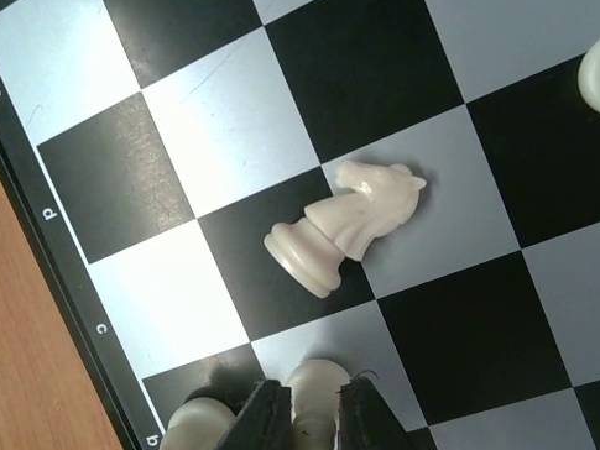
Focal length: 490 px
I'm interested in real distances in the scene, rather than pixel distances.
Tell me how far it is between the spot at (154, 103) and the spot at (29, 124). Roughly is fine. Say it as you would aloud.

Thirty-four millimetres.

Tell me how far it is between the spot at (132, 387) and the spot at (194, 173). Roughly is fine. Say it as you would aloud.

Fifty-eight millimetres.

Tell me how far it is between the spot at (453, 228) and the spot at (11, 215). Roughly is fine. Say it as you would aloud.

One hundred twenty-four millimetres.

Give the depth of the spot at (11, 215) relative to the camera. Roughly is fine. Say it as you would aloud.

One hundred forty-three millimetres.

How much distance separates the camera from the spot at (132, 387)? Roughly is fine. Say it as you would aloud.

One hundred twenty-three millimetres.

Can you tell how far the spot at (453, 228) is from the camera? Roughly is fine. Say it as you would aloud.

One hundred millimetres.

Is the camera closer to the spot at (85, 390) than to the spot at (194, 173)?

No.

distance from camera to the spot at (154, 103)? Roughly is fine. Say it as you would aloud.

One hundred ten millimetres.

